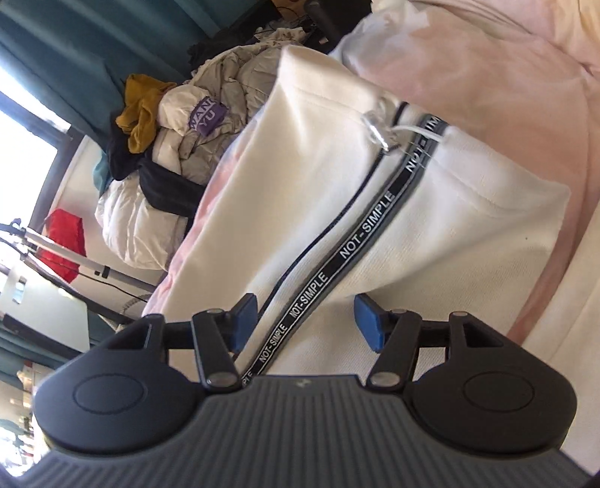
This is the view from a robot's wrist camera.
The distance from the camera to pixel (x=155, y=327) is 0.075 metres.
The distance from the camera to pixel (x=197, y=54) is 0.790 metres.
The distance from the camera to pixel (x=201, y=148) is 0.731 metres.
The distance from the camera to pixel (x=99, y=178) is 0.876 metres.
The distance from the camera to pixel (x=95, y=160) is 0.979 metres.
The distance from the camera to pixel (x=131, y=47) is 0.803 metres.
